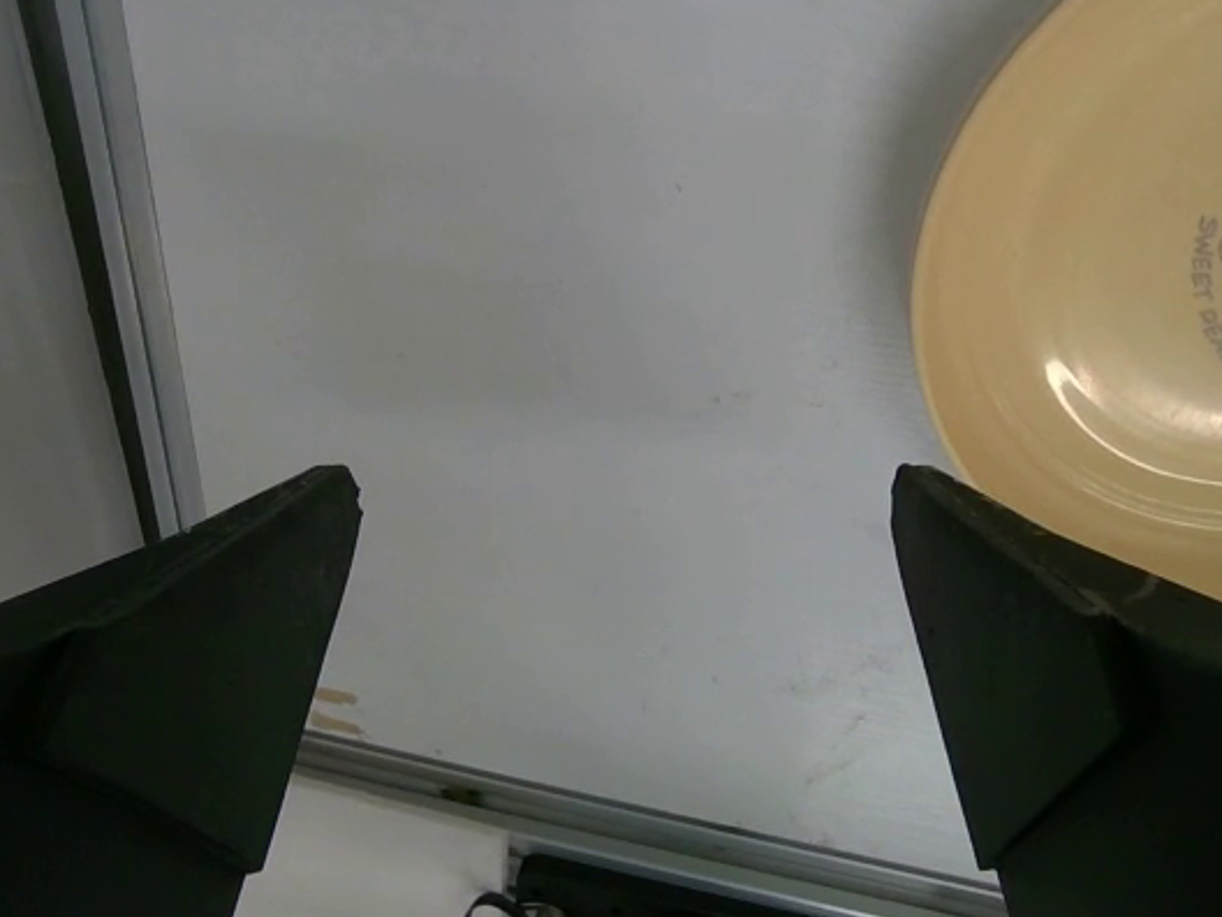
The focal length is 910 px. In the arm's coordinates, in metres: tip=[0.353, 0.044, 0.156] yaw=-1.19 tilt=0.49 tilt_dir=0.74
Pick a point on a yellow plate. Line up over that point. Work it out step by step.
Yellow plate: at (1151, 309)
Where the gripper would land: (718, 249)
Offset right in the picture ≈ 0.121 m
Offset up in the picture ≈ -0.008 m
Picture right, in the arm's axes = (cos(yaw), sin(yaw)) = (cos(-1.19), sin(-1.19)) = (0.372, -0.928)
Picture up, in the arm's axes = (-sin(yaw), cos(yaw)) = (0.928, 0.372)
Move = offset right * picture right + offset up * picture up = 0.121 * (0.372, -0.928) + (-0.008) * (0.928, 0.372) = (0.038, -0.115) m
Goal = tip + move = (0.353, 0.044) + (0.038, -0.115) = (0.391, -0.071) m
Distance to move = sqrt(0.038^2 + (-0.115)^2) = 0.121 m
Lined up before the move (within 0.02 m)? 0.121 >= 0.02, so no
